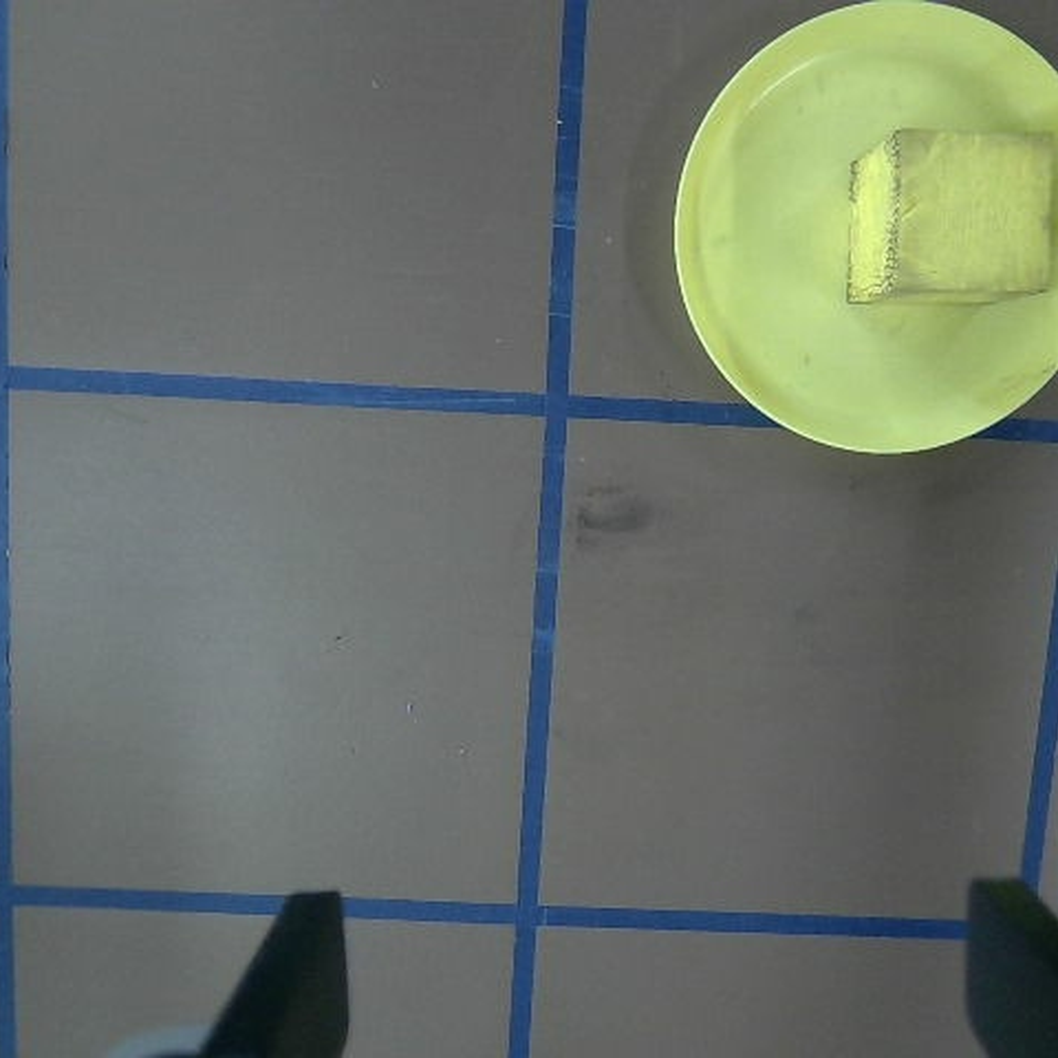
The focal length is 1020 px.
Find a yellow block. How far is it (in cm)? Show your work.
Position in the image: (957, 214)
Endpoints: (849, 216), (1052, 216)
Apparent span = 1052 - 849 = 203 px
Real span: about 8.0 cm
Depth = focal length * real span / apparent span = 1020 * 8.0 / 203 = 40.2 cm
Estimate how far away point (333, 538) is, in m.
0.46
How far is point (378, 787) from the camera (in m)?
0.47
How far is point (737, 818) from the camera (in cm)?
47.9
